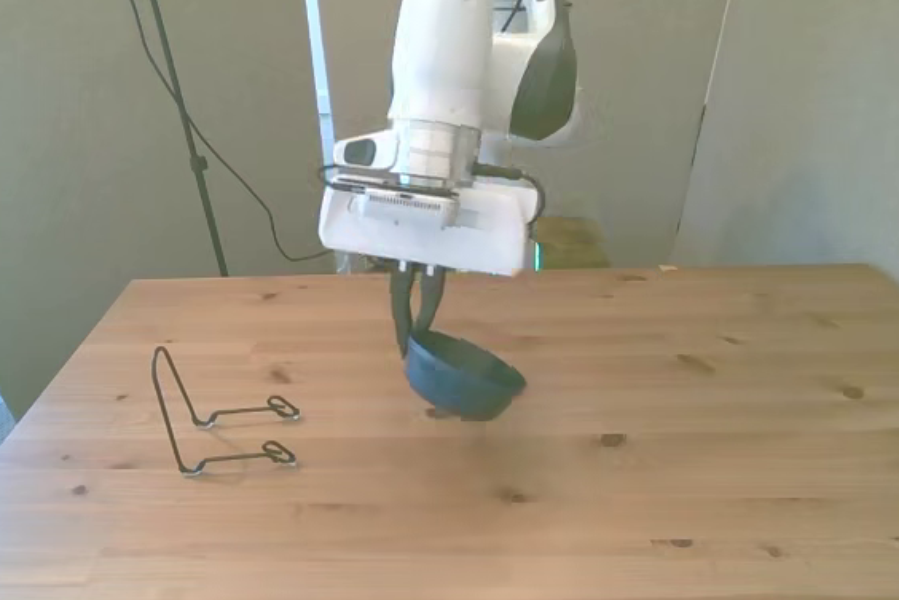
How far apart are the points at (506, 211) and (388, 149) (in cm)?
11.7
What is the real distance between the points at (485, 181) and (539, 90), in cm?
10.5
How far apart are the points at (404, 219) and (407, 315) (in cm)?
9.2
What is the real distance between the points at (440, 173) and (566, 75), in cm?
16.3
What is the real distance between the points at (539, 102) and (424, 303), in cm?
21.7
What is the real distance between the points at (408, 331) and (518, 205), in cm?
15.9
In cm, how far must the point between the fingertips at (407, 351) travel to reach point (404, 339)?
1.9
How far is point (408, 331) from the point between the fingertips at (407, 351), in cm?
2.7
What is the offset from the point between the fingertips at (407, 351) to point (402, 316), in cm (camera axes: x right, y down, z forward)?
-0.5, -3.5, -1.8
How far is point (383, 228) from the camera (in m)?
0.58
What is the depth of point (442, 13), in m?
0.51
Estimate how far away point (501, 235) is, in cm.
55.3
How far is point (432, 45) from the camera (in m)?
0.51
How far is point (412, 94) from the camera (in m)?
0.53
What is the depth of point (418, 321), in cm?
60.0
